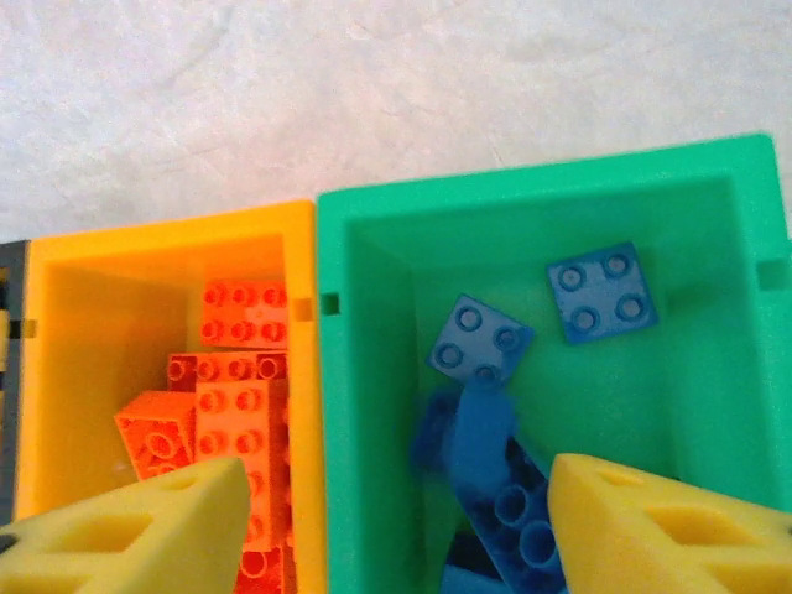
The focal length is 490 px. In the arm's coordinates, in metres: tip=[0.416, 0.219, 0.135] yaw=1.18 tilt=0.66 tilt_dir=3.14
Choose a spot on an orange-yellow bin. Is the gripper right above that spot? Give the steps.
Orange-yellow bin: at (114, 296)
Spot straight below the gripper: (461, 432)
Error right in the picture ≈ -0.146 m
Error up in the picture ≈ 0.052 m
Picture right, in the arm's axes = (cos(yaw), sin(yaw)) = (cos(1.18), sin(1.18)) = (0.381, 0.925)
Picture up, in the arm's axes = (-sin(yaw), cos(yaw)) = (-0.925, 0.381)
Move = error right × picture right + error up × picture up = -0.146 × (0.381, 0.925) + 0.052 × (-0.925, 0.381) = (-0.104, -0.115) m
New position = tip + move = (0.416, 0.219) + (-0.104, -0.115) = (0.312, 0.104) m
Distance to move = √((-0.104)² + (-0.115)²) = 0.155 m
Lined up (within 0.02 m)? 0.155 ≥ 0.02, so no
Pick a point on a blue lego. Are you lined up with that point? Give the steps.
Blue lego: at (603, 300)
Spot straight below the gripper: (461, 432)
Error right in the picture ≈ 0.049 m
Error up in the picture ≈ 0.045 m
Picture right, in the arm's axes = (cos(yaw), sin(yaw)) = (cos(1.18), sin(1.18)) = (0.381, 0.925)
Picture up, in the arm's axes = (-sin(yaw), cos(yaw)) = (-0.925, 0.381)
Move = error right × picture right + error up × picture up = 0.049 × (0.381, 0.925) + 0.045 × (-0.925, 0.381) = (-0.023, 0.062) m
New position = tip + move = (0.416, 0.219) + (-0.023, 0.062) = (0.393, 0.281) m
Distance to move = √((-0.023)² + 0.062²) = 0.066 m
Lined up (within 0.02 m)? 0.066 ≥ 0.02, so no
